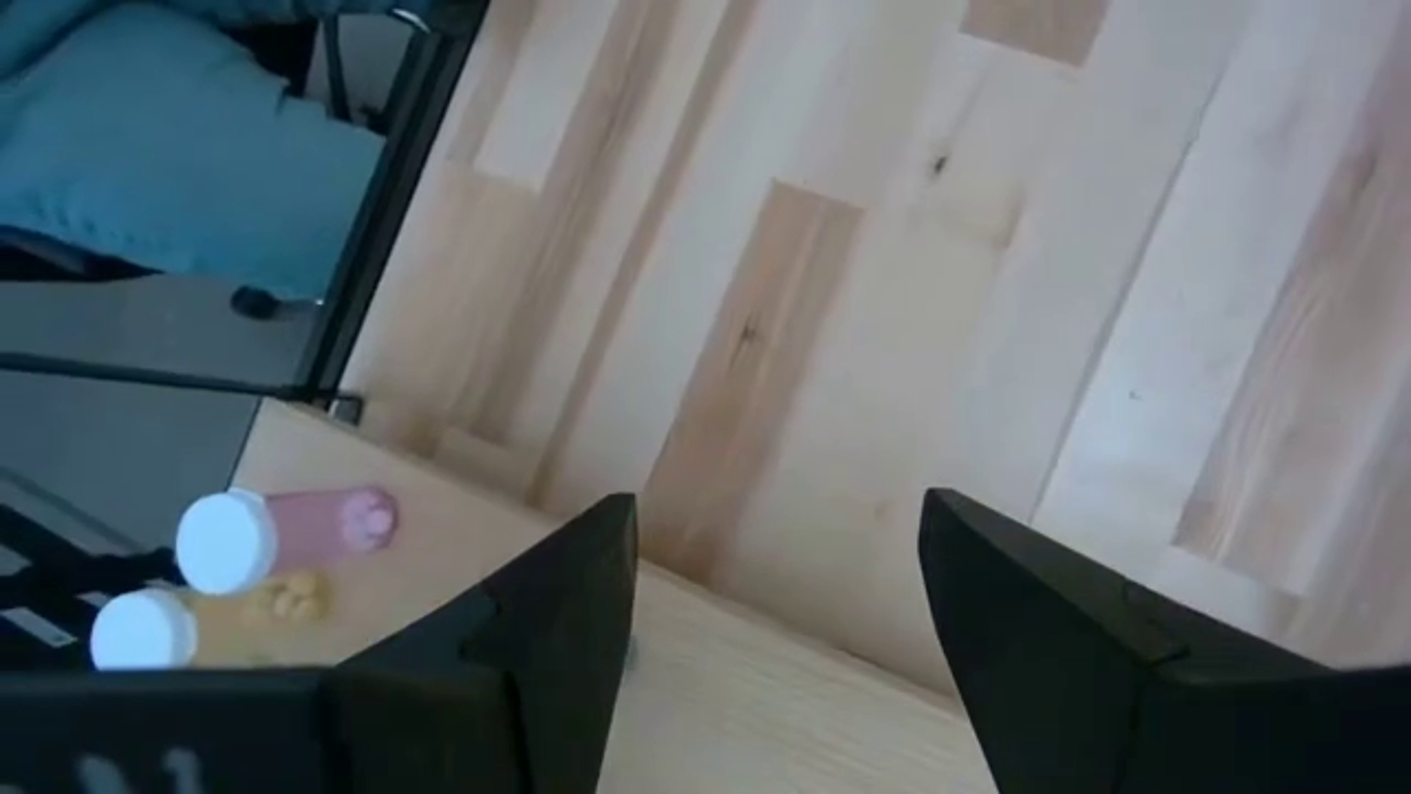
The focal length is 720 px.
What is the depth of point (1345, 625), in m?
0.23
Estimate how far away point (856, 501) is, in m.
0.26
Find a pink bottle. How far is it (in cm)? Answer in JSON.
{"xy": [252, 537], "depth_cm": 18.9}
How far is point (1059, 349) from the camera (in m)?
0.25
